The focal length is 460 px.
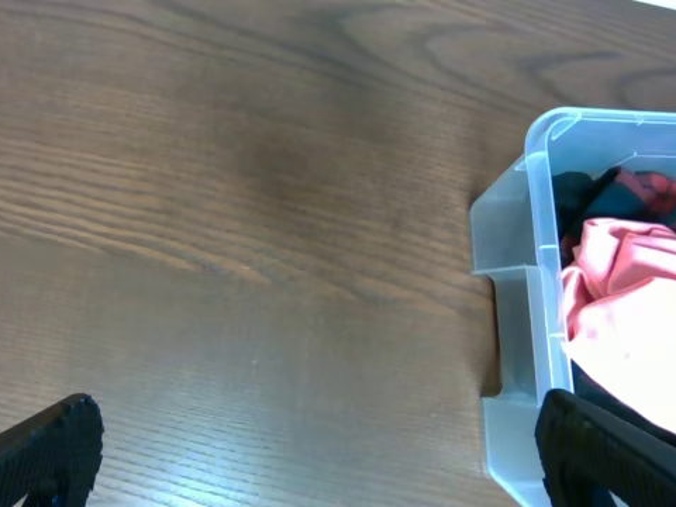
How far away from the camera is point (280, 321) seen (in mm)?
368

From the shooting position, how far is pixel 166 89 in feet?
1.27

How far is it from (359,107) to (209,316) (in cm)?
22.5

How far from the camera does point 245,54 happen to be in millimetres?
405

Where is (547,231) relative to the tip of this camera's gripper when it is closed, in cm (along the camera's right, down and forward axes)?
(12.7, -4.7, 17.6)

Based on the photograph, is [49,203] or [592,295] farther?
[49,203]

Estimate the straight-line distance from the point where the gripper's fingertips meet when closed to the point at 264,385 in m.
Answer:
0.28

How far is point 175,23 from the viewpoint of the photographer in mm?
400

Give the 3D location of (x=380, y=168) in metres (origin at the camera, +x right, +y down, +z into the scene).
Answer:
(0.037, -0.075, 0.405)

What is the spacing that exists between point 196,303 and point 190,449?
11.2cm

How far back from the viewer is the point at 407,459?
0.37 metres

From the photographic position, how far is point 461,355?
1.272 feet

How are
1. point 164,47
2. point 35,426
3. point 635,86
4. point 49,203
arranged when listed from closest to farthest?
point 35,426
point 49,203
point 164,47
point 635,86

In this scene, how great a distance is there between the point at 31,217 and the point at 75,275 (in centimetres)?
6.0

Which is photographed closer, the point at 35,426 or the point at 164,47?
the point at 35,426

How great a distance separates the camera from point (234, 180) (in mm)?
382

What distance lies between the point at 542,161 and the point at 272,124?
0.22m

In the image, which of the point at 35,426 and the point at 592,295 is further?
the point at 592,295

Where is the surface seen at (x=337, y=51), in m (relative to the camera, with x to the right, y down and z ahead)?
(-0.001, -0.185, 0.420)

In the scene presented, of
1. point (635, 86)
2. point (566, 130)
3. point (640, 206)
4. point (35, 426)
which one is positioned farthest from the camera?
point (635, 86)

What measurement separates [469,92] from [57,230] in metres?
0.38

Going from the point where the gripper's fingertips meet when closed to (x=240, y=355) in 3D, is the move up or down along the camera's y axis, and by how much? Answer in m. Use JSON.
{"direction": "down", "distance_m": 0.047}

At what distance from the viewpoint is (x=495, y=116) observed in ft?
1.42

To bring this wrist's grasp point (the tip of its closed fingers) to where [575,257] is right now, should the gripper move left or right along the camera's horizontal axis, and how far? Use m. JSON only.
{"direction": "right", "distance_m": 0.164}

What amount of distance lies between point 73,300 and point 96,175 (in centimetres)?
10.4

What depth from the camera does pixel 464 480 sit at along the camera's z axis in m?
0.37

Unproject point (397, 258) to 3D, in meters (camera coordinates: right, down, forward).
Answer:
(0.050, 0.004, 0.393)
